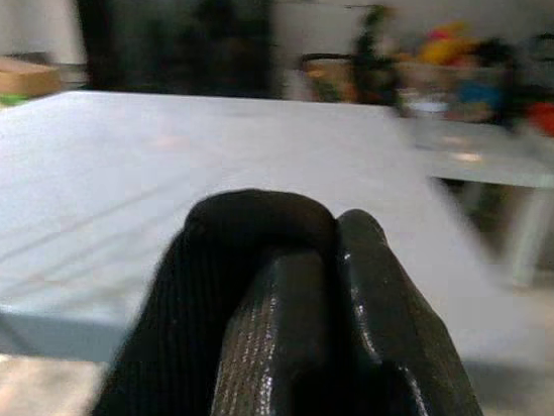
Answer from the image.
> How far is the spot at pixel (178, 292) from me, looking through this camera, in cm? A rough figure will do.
7 cm.
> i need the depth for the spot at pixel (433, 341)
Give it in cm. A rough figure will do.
6 cm.
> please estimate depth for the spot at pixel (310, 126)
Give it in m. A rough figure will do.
0.81 m.
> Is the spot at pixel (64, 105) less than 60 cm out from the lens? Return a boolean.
False
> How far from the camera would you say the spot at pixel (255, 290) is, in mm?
71 mm.
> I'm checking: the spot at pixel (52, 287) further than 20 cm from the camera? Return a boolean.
True
